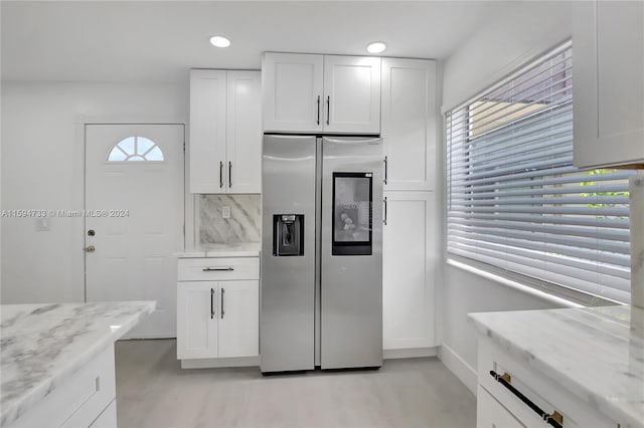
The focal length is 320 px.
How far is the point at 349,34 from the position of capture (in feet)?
7.22

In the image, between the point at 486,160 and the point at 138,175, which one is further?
the point at 138,175

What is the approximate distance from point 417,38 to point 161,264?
2944mm

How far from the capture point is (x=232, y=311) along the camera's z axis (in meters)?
2.47

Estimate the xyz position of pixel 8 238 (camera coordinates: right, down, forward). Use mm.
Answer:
(-3004, 236, 3066)

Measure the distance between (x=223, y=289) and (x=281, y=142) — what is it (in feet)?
3.98

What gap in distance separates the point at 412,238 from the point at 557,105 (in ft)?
4.49

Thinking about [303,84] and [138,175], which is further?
[138,175]

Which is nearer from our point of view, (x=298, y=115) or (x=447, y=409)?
(x=447, y=409)

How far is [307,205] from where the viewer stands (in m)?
2.40

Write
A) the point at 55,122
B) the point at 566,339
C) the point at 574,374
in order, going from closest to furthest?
the point at 574,374 < the point at 566,339 < the point at 55,122

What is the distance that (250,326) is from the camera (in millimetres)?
2488

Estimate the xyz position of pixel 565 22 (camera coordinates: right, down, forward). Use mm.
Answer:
(1099, -867, 1447)

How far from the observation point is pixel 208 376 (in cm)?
242

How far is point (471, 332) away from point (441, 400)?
0.50 meters

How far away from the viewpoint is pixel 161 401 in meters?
2.09

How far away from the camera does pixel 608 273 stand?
128cm

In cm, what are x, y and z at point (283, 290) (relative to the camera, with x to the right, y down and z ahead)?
(-29, 58, 239)

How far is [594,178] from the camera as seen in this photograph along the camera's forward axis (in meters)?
1.32

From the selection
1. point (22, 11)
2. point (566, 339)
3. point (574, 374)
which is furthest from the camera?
point (22, 11)

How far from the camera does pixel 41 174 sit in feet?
10.0

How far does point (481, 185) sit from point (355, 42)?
1.35 m

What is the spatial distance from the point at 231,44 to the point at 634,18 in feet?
7.30
